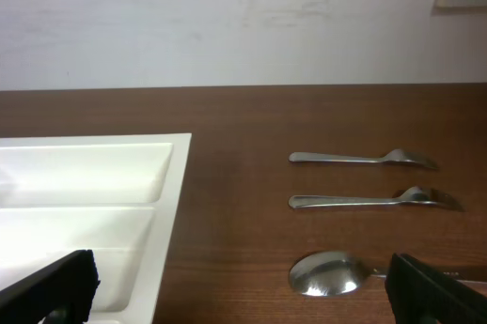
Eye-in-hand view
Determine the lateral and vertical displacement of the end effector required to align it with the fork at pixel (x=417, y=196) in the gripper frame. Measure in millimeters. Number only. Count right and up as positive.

(198, -112)

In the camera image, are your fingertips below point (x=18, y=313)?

no

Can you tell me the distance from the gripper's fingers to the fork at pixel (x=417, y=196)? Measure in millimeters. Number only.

315

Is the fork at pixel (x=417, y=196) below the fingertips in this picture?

no

